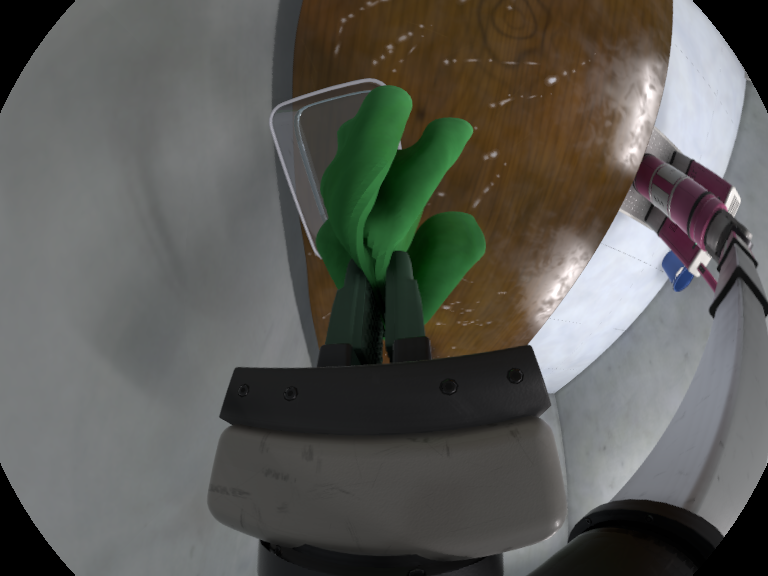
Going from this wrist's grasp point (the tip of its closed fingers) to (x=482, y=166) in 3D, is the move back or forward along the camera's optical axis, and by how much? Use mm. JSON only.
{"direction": "forward", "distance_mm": 157}

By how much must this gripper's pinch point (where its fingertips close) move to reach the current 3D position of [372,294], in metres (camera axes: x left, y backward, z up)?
(0.005, 0.021, -0.006)

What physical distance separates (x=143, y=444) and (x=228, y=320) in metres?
0.215

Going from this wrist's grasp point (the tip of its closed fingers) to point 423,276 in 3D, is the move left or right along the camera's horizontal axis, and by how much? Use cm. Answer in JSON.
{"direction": "right", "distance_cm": 2.6}

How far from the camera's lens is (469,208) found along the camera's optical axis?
0.334 meters

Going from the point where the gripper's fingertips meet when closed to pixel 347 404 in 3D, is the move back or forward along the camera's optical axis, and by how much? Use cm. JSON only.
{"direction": "back", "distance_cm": 7.1}

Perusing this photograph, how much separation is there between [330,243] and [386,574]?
0.641 ft

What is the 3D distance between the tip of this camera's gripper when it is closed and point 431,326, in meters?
0.410

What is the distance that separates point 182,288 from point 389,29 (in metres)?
0.374

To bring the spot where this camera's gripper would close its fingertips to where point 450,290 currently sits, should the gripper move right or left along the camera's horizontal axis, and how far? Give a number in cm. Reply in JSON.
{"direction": "right", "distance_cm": 4.6}

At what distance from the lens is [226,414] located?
0.061m

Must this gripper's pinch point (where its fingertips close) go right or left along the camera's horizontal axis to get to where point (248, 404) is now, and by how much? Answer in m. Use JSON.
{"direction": "left", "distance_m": 0.041}

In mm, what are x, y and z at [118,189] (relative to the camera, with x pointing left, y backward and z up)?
(210, -111, 78)

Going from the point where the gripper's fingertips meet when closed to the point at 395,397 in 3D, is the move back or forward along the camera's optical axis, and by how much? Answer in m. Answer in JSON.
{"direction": "back", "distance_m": 0.072}

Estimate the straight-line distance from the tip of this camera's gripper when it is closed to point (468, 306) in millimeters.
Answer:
374

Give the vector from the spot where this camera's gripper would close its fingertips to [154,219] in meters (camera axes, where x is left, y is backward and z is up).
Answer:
(0.212, -0.030, 0.060)

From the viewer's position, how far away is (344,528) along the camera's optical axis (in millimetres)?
36

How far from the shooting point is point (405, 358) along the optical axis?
7.3 centimetres

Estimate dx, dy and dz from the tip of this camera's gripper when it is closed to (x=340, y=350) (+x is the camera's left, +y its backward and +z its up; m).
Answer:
(0.014, 0.052, -0.023)

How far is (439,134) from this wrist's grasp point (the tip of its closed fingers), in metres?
0.105
